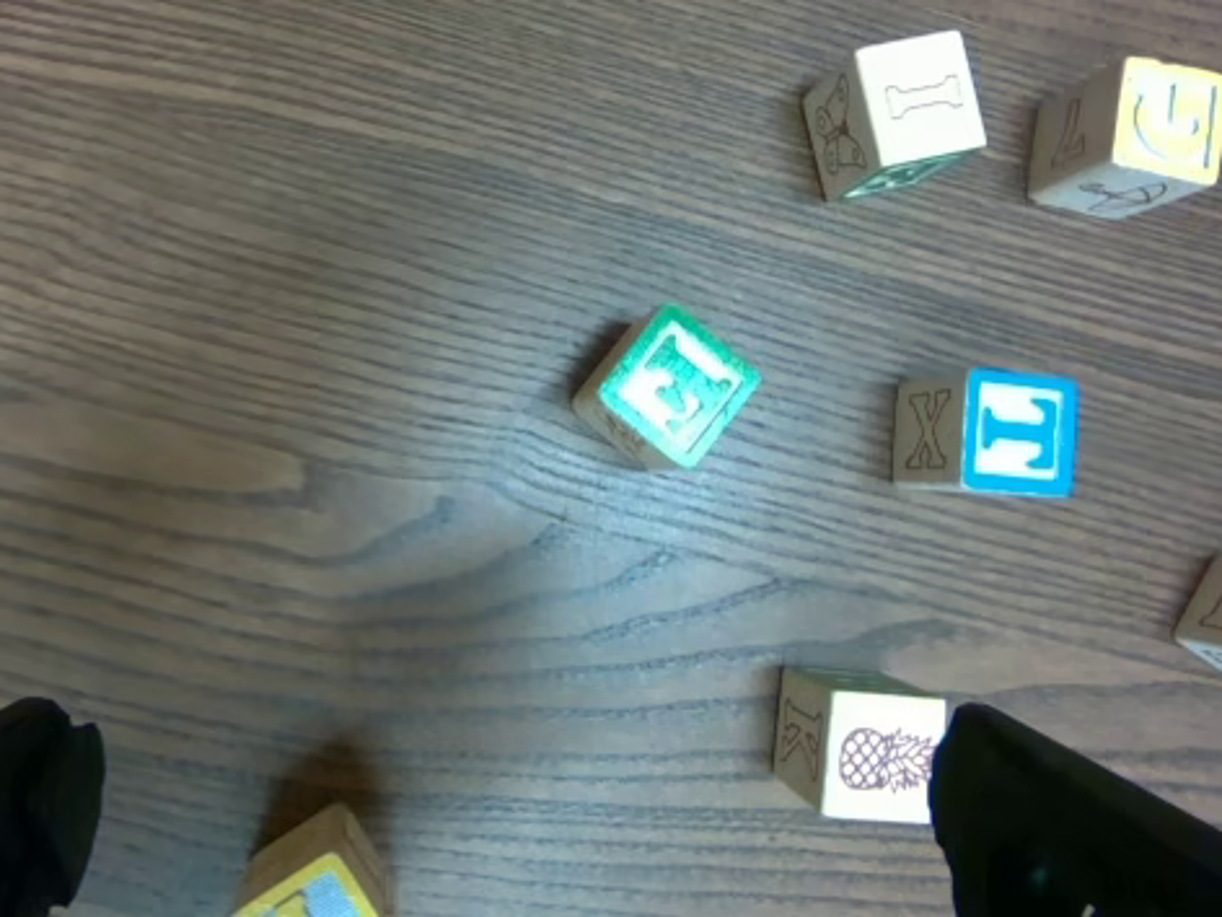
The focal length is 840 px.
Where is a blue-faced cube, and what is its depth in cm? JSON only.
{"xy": [982, 420], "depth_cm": 20.9}
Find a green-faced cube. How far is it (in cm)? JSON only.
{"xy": [658, 400], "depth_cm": 20.2}
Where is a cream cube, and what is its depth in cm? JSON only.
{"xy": [1132, 130], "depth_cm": 21.6}
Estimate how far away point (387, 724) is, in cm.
22.2
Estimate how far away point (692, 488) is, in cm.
23.3
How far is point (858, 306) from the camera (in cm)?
24.0
